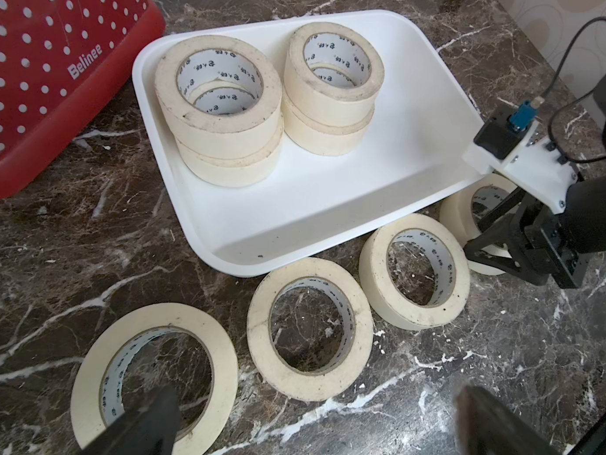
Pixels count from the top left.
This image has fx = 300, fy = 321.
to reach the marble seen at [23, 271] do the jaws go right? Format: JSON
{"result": false}
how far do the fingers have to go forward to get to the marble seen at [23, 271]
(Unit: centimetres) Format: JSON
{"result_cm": 15.7}
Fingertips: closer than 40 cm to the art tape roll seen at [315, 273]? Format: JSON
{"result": true}
